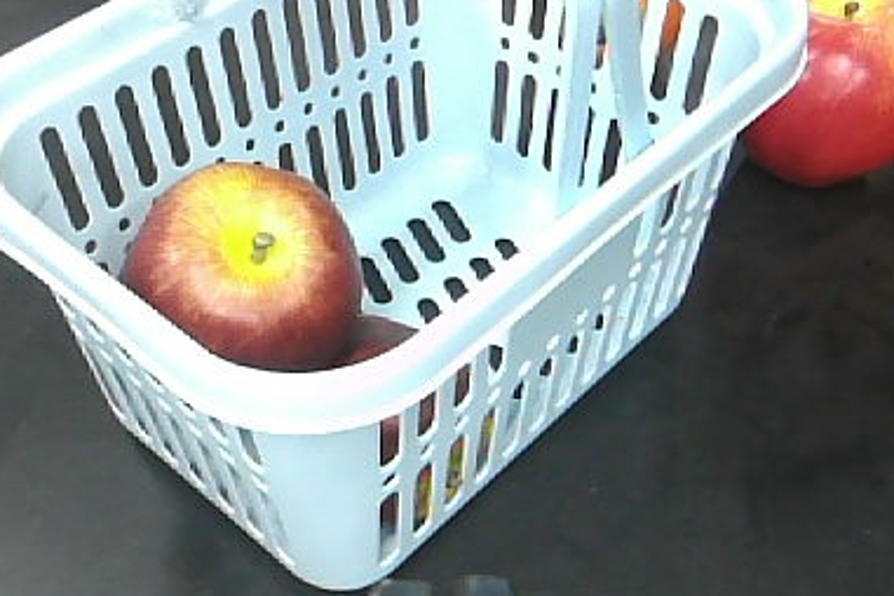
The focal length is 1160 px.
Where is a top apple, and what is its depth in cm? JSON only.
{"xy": [242, 263], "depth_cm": 34.6}
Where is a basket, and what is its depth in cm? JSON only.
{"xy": [393, 404], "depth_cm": 30.0}
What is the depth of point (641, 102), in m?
0.341
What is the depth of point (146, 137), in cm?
42.3
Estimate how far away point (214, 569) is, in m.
0.436
